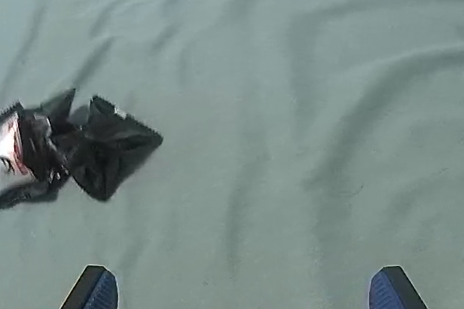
Give the 3D coordinates of the black snack packet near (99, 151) relative to the camera origin, in mm, with the axis convention x right, y up, z backward. (-98, 2, -306)
